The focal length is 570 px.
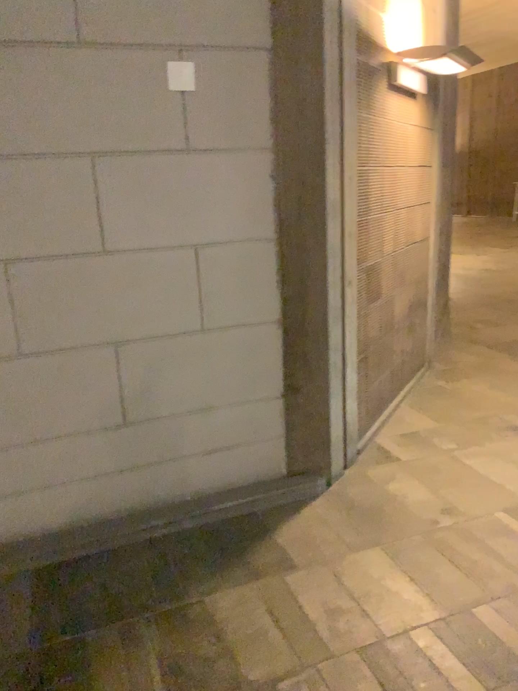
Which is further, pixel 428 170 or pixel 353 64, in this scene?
pixel 428 170

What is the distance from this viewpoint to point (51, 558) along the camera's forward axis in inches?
95.7

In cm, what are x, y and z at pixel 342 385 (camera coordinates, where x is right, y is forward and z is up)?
(43, 294, -25)

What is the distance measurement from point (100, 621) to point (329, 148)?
2.14 meters

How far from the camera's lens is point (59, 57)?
2.21m

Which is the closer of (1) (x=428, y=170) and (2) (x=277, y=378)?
(2) (x=277, y=378)

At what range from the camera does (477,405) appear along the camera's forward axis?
3.93 meters

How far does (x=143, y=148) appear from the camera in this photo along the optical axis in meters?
2.41

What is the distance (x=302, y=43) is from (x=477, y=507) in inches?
87.2

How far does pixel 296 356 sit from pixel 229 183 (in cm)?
88

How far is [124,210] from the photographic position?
244 centimetres

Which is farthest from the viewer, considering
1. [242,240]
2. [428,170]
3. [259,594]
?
[428,170]

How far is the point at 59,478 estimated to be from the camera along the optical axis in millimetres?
2602

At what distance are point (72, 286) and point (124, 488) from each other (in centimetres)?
99

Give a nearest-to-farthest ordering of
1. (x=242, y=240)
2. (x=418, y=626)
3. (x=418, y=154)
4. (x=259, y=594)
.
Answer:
(x=418, y=626)
(x=259, y=594)
(x=242, y=240)
(x=418, y=154)

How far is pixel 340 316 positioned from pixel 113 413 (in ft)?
3.86

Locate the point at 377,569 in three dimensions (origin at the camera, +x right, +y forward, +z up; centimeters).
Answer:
(48, 228, -92)

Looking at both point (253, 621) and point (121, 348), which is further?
point (121, 348)

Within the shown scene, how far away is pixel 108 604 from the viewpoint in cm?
217

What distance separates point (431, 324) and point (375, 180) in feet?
6.39

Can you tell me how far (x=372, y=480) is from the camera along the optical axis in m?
2.96

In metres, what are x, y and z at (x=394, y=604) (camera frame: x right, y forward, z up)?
(0.50, 2.09, -0.97)

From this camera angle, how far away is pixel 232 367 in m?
2.79
